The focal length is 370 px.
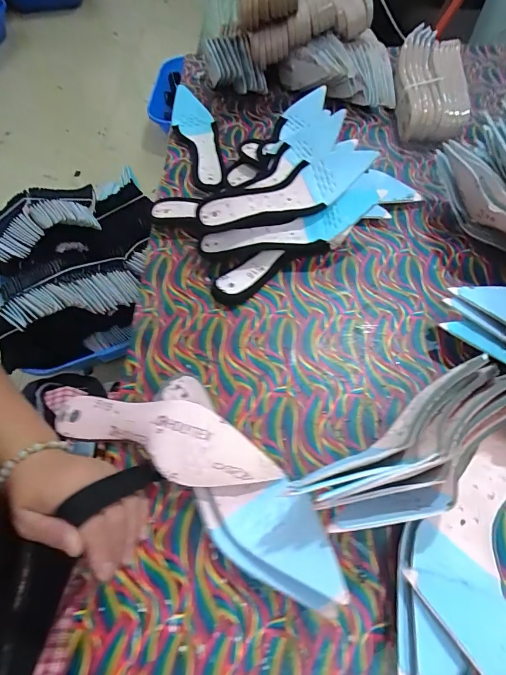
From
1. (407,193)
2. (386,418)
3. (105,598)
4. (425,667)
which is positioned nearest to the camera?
(425,667)

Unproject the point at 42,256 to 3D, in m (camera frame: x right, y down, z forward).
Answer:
(-0.613, -0.237, 1.090)

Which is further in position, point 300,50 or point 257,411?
point 300,50

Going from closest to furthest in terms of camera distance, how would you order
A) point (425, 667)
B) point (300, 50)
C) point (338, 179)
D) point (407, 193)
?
point (425, 667)
point (338, 179)
point (407, 193)
point (300, 50)

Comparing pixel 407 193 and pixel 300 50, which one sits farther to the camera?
pixel 300 50

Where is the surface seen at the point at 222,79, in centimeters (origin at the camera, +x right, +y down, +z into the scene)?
(-5.8, -49.2, 71.3)

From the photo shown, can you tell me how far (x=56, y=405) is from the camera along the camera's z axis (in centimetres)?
51.3

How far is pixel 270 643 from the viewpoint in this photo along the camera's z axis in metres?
0.293

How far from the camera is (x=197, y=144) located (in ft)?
2.079

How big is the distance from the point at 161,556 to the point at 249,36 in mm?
788

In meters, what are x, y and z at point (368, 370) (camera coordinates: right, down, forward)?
(0.127, 0.036, 0.409)

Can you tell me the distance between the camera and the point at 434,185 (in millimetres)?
565

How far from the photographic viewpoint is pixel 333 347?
0.423 meters

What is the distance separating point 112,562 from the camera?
0.289m

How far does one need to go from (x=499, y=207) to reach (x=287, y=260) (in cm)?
25.1

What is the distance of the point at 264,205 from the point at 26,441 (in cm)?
36.5

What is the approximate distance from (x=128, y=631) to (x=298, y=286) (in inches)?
14.88

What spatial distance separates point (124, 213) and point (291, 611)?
1.204 meters

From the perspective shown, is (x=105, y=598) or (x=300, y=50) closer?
(x=105, y=598)

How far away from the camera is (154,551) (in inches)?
12.82

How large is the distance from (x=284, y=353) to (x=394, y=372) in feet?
0.401

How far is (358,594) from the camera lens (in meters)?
0.307

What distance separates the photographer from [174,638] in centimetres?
29.5
